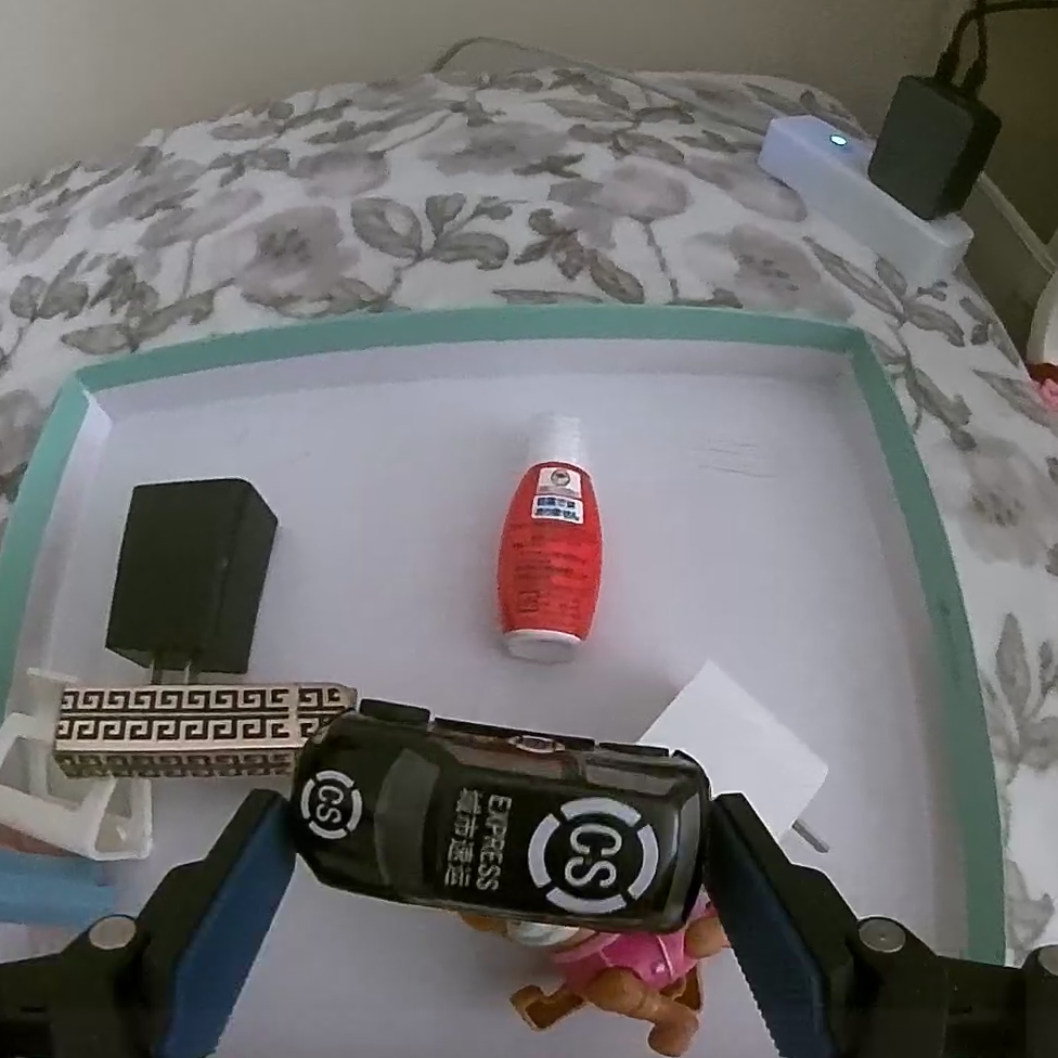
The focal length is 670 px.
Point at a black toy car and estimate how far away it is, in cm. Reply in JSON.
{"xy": [501, 837], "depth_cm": 9.4}
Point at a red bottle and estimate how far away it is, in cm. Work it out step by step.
Location: (547, 550)
Edges: (500, 538), (602, 538)
Apparent size = 602 − 500 = 102 px
Physical size ≈ 2.7 cm
Depth = focal length × physical size / apparent size = 670 × 2.7 / 102 = 17.7 cm
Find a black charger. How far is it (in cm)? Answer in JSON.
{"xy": [190, 576], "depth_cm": 16.8}
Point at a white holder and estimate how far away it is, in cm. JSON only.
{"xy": [43, 787], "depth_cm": 14.8}
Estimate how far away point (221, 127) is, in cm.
32.4
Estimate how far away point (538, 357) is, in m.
0.212
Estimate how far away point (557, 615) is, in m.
0.167
